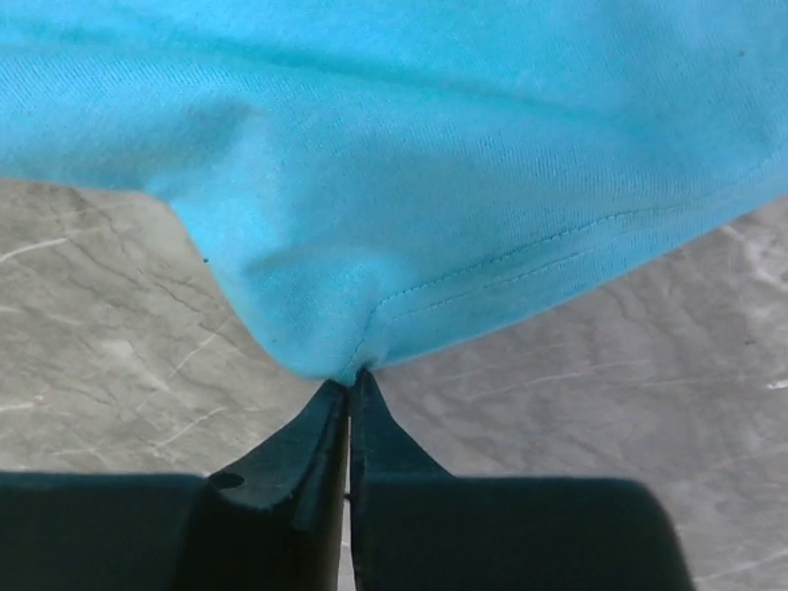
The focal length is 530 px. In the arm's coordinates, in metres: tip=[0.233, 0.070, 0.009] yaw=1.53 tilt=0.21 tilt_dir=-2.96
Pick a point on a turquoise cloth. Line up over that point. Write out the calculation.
Turquoise cloth: at (400, 177)
Where the gripper would land: (350, 382)
Error right in the image ≈ 0.012 m
Error up in the image ≈ 0.065 m
Image right, in the arm's axes = (cos(yaw), sin(yaw)) = (cos(1.53), sin(1.53)) = (0.041, 0.999)
Image up, in the arm's axes = (-sin(yaw), cos(yaw)) = (-0.999, 0.041)
Move = error right × image right + error up × image up = 0.012 × (0.041, 0.999) + 0.065 × (-0.999, 0.041) = (-0.064, 0.015) m
New position = tip + move = (0.233, 0.070) + (-0.064, 0.015) = (0.169, 0.085) m
Length of the move = √((-0.064)² + 0.015²) = 0.066 m
Lined up before moving (within 0.02 m)? 0.066 ≥ 0.02, so no
